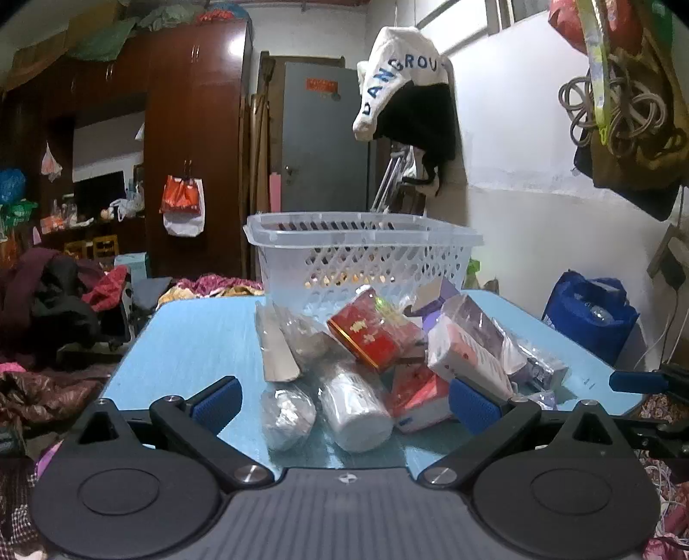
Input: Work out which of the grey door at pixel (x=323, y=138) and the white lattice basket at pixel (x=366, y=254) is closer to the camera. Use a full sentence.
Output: In the depth comparison of the grey door at pixel (x=323, y=138) and the white lattice basket at pixel (x=366, y=254), the closer one is the white lattice basket.
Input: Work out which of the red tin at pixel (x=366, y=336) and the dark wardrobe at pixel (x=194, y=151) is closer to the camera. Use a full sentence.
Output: In the depth comparison of the red tin at pixel (x=366, y=336) and the dark wardrobe at pixel (x=194, y=151), the closer one is the red tin.
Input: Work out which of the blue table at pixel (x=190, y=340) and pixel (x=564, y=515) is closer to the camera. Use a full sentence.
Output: In the depth comparison of the blue table at pixel (x=190, y=340) and pixel (x=564, y=515), the closer one is pixel (x=564, y=515).
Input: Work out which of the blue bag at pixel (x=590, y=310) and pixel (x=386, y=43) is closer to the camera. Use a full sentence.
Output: In the depth comparison of the blue bag at pixel (x=590, y=310) and pixel (x=386, y=43), the closer one is the blue bag at pixel (x=590, y=310).
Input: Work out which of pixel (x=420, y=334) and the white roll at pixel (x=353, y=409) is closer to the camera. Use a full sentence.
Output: In the depth comparison of pixel (x=420, y=334) and the white roll at pixel (x=353, y=409), the closer one is the white roll at pixel (x=353, y=409).
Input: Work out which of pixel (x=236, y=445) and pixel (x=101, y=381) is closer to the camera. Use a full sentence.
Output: In the depth comparison of pixel (x=236, y=445) and pixel (x=101, y=381), the closer one is pixel (x=236, y=445).
